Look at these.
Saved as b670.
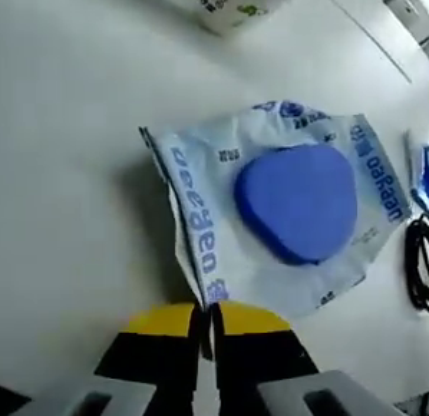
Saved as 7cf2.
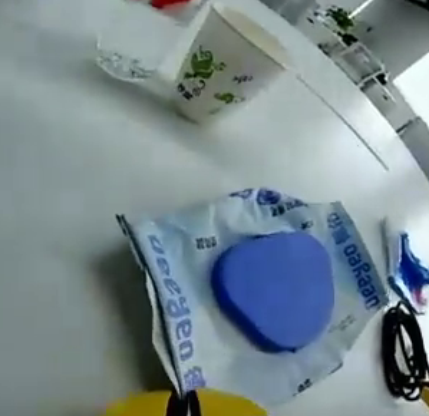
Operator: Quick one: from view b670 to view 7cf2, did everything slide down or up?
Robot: down
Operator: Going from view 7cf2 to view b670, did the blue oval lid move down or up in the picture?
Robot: up
